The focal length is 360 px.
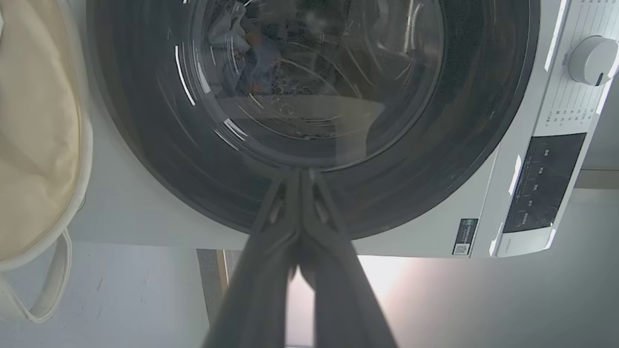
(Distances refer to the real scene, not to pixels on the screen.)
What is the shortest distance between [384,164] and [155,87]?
29.3 centimetres

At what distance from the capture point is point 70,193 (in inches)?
15.62

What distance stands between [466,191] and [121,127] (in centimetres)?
45.5

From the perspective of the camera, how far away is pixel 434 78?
428mm

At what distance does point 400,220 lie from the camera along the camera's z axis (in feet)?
1.477

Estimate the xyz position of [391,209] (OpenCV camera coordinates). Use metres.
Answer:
(0.099, 0.042, 0.453)

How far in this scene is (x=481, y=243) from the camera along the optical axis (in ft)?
1.771

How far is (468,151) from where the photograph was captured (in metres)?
0.434

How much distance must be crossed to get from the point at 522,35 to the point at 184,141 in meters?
0.407

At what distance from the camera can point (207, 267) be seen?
158.7 cm

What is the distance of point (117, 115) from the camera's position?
1.424ft

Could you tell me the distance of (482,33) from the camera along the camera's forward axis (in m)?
0.389

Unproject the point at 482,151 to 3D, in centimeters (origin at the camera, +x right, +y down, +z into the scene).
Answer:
(20.5, -2.7, 43.2)

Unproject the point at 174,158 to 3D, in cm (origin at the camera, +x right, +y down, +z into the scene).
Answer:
(-16.9, -2.0, 45.5)

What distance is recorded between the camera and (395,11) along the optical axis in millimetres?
408
